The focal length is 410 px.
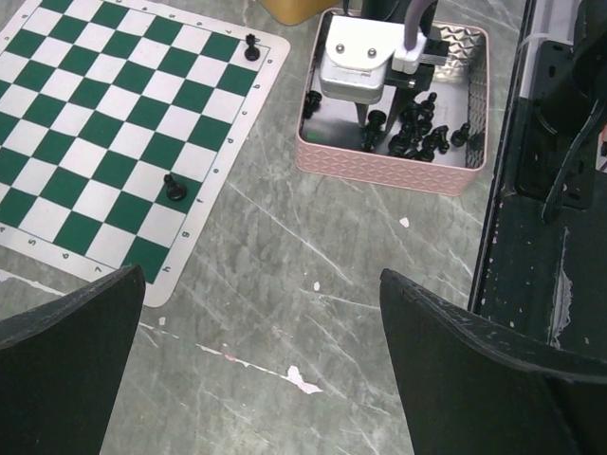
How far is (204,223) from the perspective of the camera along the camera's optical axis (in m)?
0.393

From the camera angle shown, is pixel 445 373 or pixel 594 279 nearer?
pixel 445 373

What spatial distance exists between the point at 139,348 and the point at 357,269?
0.681 ft

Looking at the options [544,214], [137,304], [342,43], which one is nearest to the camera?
[137,304]

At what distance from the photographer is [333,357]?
356 mm

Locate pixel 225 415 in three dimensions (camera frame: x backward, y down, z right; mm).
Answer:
(-335, 157, -65)

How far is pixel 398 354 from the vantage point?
5.02 inches

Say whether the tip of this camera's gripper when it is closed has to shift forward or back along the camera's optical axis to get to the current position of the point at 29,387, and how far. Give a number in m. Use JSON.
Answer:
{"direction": "back", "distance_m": 0.070}

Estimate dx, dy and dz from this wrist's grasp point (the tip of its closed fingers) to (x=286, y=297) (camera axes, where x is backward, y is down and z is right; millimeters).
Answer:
(-224, 45, 0)

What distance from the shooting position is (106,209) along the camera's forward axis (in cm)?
39.3

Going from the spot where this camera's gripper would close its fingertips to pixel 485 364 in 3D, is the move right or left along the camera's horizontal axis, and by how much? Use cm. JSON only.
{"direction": "right", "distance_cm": 4.9}

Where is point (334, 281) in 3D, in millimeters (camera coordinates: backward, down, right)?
(-380, 49, 28)

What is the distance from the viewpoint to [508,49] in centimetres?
48.6

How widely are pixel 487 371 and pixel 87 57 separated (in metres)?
0.527

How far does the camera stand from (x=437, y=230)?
40.1 centimetres

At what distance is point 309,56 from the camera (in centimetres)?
47.1

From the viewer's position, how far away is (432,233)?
1.312 ft

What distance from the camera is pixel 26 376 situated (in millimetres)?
77

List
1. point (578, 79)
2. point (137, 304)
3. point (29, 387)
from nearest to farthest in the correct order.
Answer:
point (29, 387)
point (137, 304)
point (578, 79)

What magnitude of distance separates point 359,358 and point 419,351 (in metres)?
0.260

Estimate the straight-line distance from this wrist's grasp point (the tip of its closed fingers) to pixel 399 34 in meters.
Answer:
0.188

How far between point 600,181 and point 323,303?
0.993ft

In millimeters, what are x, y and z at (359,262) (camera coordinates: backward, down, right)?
(-387, 32, 52)

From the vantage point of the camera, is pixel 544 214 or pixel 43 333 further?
pixel 544 214

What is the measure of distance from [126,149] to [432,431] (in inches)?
16.00

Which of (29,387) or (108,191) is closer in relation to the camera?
(29,387)

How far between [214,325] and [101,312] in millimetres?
258
